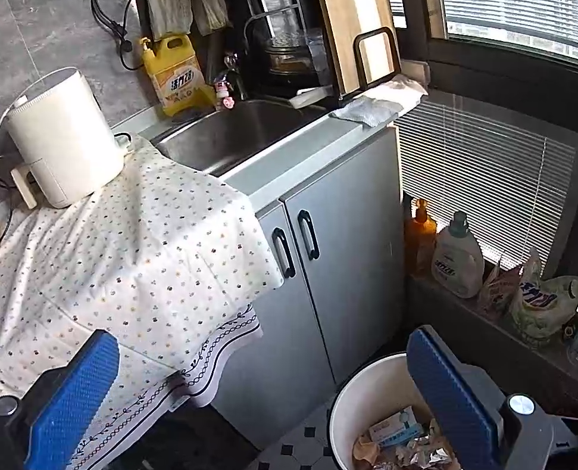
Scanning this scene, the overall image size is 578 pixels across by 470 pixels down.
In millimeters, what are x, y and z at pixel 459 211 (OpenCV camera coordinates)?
(434, -56, 859)

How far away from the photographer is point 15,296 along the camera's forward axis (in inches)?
19.92

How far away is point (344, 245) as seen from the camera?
2.672 ft

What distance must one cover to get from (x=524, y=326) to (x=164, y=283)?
2.734ft

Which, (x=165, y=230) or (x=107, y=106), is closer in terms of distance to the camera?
(x=165, y=230)

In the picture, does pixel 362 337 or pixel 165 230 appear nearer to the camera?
pixel 165 230

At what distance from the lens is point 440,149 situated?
34.81 inches

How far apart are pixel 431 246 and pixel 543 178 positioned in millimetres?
400

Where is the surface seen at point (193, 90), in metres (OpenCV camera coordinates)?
(-0.262, -0.405, 0.942)

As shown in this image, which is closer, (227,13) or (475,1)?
(475,1)

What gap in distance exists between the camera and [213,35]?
929mm

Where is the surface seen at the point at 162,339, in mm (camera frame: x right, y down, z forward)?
(-200, 168, 545)

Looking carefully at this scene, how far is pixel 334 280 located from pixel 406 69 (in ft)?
1.72

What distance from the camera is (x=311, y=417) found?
1.18m

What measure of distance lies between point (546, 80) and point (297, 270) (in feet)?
2.12

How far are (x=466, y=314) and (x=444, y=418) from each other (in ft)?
3.24

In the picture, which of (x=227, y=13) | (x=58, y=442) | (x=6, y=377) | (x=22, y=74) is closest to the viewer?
(x=58, y=442)

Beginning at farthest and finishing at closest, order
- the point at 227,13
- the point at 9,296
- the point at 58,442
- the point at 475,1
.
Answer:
the point at 227,13 → the point at 475,1 → the point at 9,296 → the point at 58,442

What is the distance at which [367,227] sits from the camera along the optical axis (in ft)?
2.76

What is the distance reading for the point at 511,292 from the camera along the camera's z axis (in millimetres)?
813

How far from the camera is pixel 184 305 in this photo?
55.2cm

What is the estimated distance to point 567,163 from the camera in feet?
1.96

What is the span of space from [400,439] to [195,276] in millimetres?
506
